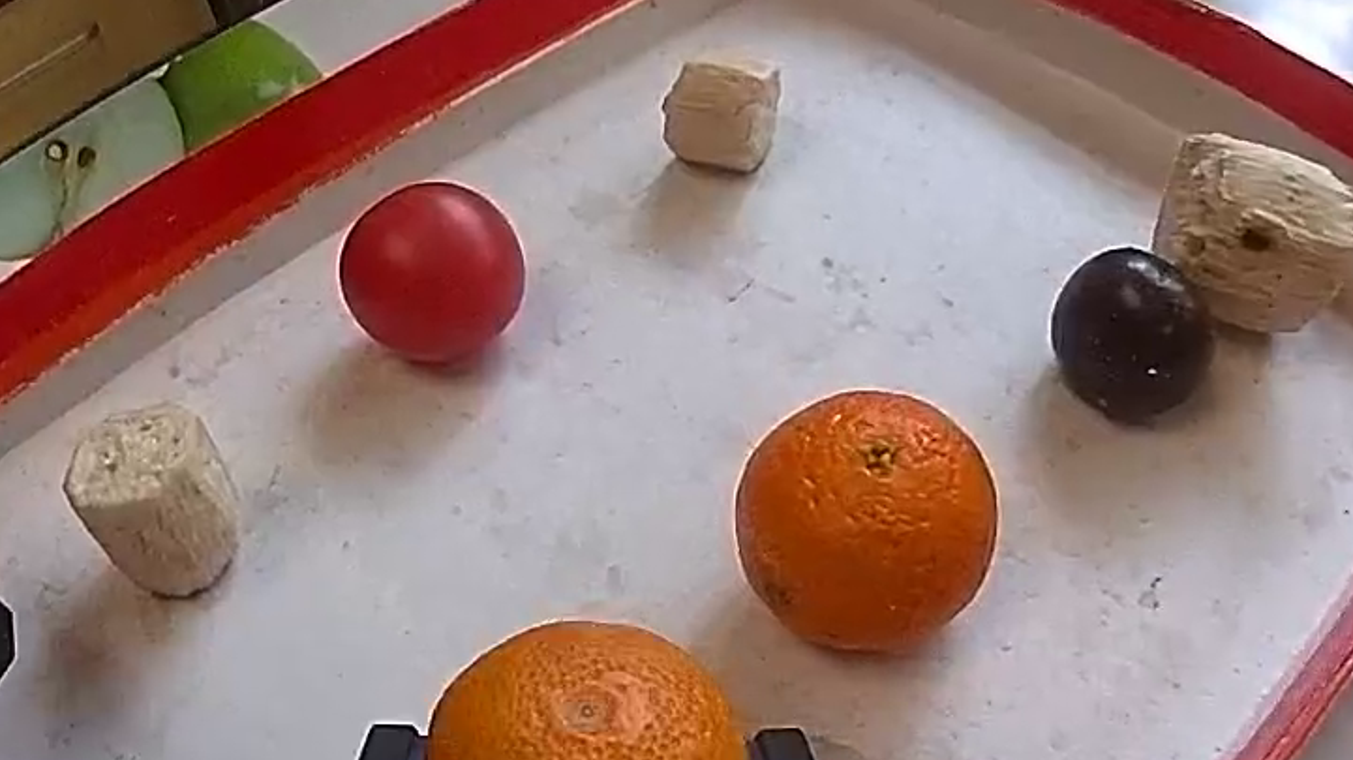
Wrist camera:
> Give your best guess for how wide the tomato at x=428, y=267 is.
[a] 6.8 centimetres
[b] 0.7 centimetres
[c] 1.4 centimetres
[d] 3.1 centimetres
[d]
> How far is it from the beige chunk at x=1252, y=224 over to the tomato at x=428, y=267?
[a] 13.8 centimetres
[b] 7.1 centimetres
[a]
